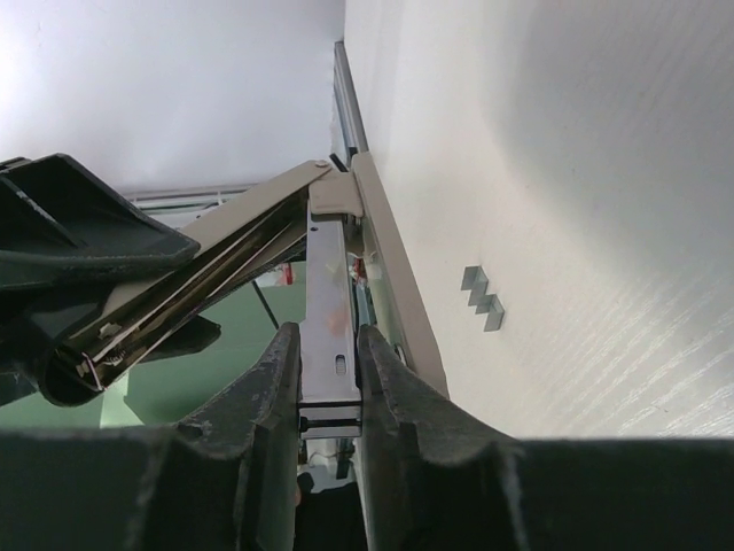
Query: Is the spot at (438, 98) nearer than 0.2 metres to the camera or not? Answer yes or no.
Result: No.
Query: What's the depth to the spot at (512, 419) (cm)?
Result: Depth: 23.6 centimetres.
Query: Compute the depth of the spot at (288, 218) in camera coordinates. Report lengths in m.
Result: I'd say 0.206 metres.
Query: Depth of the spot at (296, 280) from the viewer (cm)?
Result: 115.7 centimetres from the camera.
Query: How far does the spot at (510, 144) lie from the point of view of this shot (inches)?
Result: Depth: 8.4 inches.
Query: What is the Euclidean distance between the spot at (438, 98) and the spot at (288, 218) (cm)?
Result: That's roughly 14.8 centimetres.
